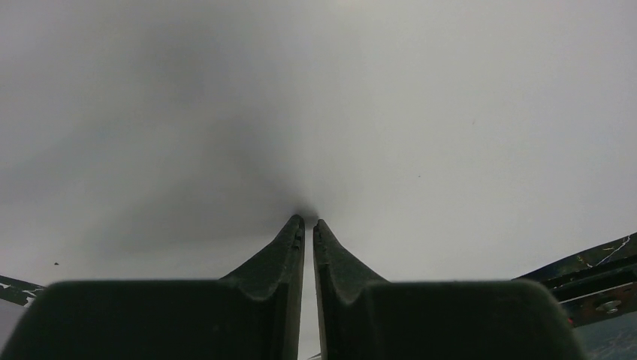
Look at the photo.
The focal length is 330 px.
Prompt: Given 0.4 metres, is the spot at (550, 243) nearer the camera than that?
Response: yes

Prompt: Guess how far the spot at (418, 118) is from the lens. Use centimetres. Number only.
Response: 12.3

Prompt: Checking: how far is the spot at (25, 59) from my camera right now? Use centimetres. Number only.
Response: 9.1

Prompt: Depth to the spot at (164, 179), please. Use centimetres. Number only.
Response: 12.9

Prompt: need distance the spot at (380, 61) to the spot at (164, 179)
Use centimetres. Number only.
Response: 9.3

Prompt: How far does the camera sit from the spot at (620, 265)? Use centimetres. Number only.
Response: 25.3

